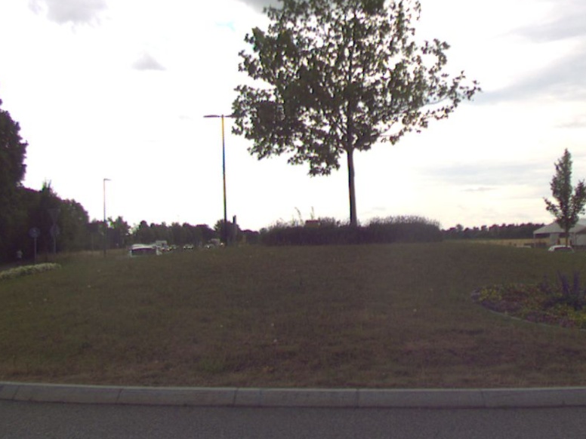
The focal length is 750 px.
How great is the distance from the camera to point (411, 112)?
19.4 m

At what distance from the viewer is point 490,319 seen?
9.42 meters

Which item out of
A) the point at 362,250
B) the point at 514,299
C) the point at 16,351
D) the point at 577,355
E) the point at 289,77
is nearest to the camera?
the point at 577,355

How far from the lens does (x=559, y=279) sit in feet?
40.3

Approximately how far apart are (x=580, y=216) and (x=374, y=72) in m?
23.1

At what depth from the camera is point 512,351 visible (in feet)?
26.2

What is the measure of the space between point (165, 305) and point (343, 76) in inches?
369

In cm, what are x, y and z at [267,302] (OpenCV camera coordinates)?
(-33, 110, 1024)

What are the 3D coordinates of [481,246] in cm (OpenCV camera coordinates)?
(425, 58, 1675)

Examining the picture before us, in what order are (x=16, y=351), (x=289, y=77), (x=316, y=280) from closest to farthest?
(x=16, y=351) < (x=316, y=280) < (x=289, y=77)

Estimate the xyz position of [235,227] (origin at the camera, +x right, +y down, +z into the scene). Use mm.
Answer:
(-2821, 389, 37994)

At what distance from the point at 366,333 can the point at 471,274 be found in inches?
165

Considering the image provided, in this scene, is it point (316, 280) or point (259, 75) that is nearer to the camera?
point (316, 280)

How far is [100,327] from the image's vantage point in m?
9.36

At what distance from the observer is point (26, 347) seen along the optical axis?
8820mm

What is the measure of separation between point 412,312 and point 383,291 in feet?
4.13

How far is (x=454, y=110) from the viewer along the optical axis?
17.4m

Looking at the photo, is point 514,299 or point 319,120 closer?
point 514,299

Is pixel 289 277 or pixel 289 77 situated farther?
pixel 289 77

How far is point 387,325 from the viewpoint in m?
8.91

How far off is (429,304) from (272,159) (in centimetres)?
851

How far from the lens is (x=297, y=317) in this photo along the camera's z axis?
9.32 m

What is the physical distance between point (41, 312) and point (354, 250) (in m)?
6.31
